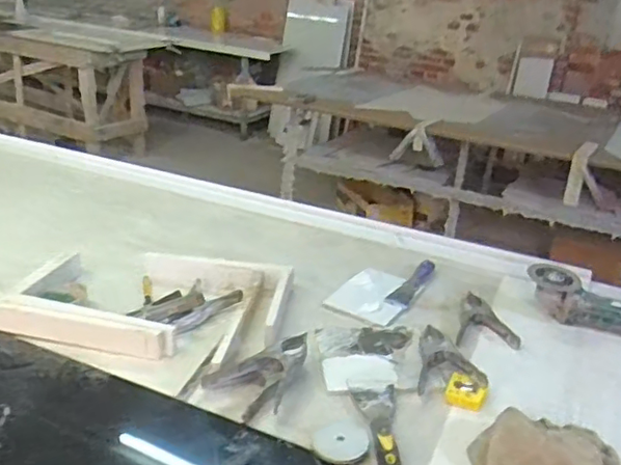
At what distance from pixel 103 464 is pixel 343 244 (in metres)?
0.760

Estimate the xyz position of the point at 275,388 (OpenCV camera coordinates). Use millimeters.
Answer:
(-52, 233, 933)

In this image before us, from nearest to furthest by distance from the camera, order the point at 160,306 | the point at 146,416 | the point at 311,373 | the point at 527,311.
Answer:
1. the point at 146,416
2. the point at 311,373
3. the point at 160,306
4. the point at 527,311

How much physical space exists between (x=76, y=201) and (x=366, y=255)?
72.5 centimetres

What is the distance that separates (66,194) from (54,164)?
0.329m

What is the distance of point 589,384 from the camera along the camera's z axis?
3.510 feet

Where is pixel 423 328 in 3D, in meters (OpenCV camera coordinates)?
(0.204, 0.174, 1.134)

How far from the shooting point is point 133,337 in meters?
1.021

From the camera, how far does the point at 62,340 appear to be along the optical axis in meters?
1.032

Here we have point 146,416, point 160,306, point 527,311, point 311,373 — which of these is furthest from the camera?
point 527,311

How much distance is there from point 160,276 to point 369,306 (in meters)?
0.418

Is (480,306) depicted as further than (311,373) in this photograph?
Yes

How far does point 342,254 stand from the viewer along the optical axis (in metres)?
1.408

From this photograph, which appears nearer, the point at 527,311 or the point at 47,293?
the point at 47,293

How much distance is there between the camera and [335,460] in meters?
0.850

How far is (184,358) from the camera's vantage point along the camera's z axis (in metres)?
1.042

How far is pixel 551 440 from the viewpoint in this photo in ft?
2.662

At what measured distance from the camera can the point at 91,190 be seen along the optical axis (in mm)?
1614

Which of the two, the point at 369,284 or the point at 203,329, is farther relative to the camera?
the point at 369,284

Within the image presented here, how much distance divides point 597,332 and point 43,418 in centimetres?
96.8

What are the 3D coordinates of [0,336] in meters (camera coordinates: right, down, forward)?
(-0.527, 0.178, 1.060)

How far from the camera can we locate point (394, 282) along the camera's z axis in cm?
128.8

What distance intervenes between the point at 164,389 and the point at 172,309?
18.4 cm
